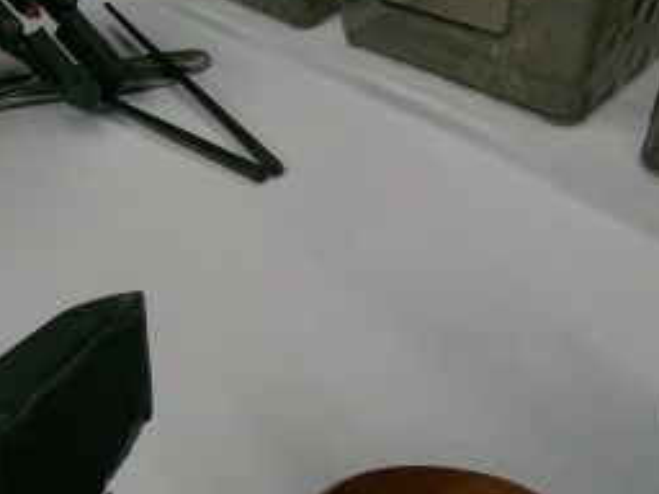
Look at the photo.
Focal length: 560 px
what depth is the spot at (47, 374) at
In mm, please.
Roughly 66 mm.
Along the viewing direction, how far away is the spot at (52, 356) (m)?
Around 0.070 m.
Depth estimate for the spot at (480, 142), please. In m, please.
The spot at (480, 142) sits about 0.238 m away.
